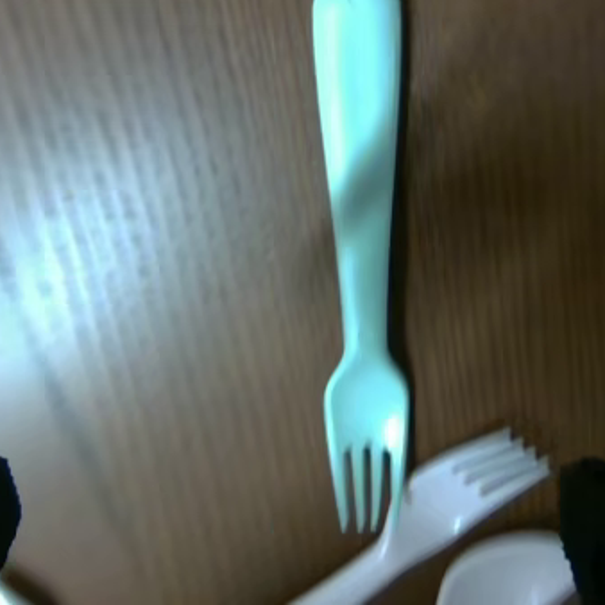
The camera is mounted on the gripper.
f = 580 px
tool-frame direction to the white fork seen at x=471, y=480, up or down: down
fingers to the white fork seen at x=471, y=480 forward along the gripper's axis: 7.0cm
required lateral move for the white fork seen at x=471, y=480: right
